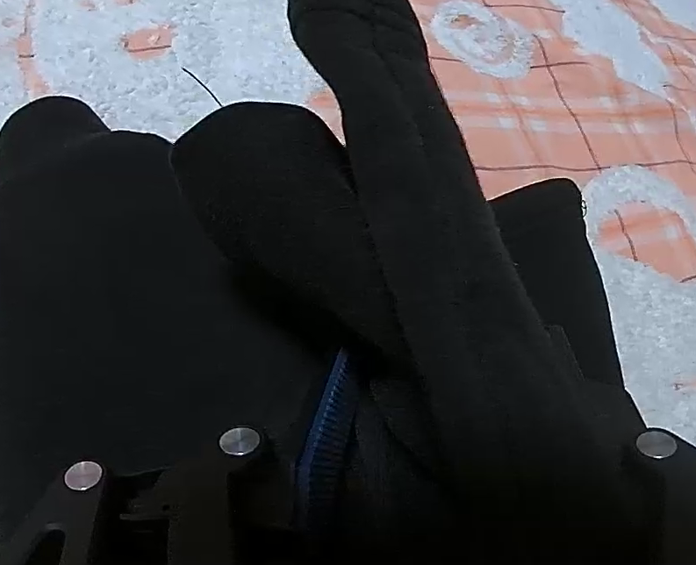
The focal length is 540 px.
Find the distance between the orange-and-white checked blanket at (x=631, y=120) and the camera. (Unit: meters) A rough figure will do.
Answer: Somewhere near 0.29 m.
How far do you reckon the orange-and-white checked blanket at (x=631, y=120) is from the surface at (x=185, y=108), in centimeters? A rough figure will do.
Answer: About 26 cm apart.
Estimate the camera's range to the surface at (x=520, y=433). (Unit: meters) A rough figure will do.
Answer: Roughly 0.08 m.
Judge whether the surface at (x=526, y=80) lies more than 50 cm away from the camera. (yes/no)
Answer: No.
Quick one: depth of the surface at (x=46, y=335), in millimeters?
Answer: 149 mm, roughly.
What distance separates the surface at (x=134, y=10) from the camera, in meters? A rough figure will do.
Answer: Around 0.24 m.
